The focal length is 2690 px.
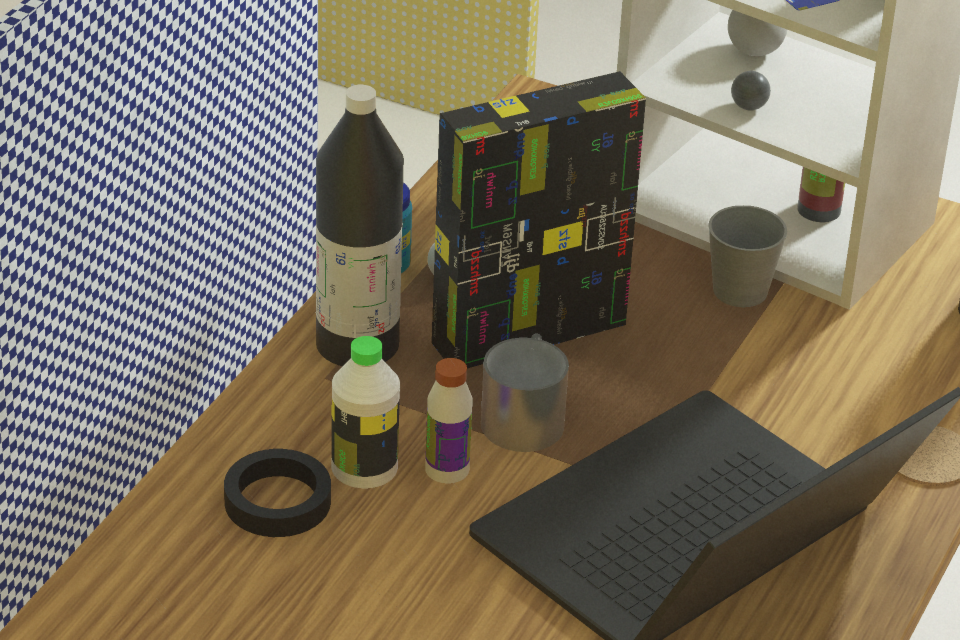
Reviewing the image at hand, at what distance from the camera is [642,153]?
304.3 cm

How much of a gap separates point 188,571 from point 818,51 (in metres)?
0.972

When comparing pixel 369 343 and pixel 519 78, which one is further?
pixel 519 78

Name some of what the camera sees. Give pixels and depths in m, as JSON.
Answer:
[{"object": "ball", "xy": [754, 34], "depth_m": 2.958}]

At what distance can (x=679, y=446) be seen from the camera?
269.7 cm

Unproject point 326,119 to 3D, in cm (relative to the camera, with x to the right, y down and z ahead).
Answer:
(-25.3, -33.0, 442.8)

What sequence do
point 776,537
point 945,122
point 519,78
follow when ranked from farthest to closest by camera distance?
point 519,78, point 945,122, point 776,537

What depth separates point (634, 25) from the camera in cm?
289.9

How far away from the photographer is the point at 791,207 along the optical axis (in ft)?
9.975

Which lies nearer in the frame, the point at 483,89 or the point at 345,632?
the point at 345,632

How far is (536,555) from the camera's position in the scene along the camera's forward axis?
8.398 ft

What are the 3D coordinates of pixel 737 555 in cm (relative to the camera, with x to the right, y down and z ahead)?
(23.0, 21.0, 240.0)

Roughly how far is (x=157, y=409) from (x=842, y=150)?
37.02 inches

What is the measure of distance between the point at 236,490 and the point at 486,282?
1.141 ft

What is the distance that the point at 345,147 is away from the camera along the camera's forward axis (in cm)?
265.3

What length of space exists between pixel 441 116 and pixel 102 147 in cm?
48.9

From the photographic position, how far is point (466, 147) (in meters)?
2.629

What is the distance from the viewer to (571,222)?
9.023 ft
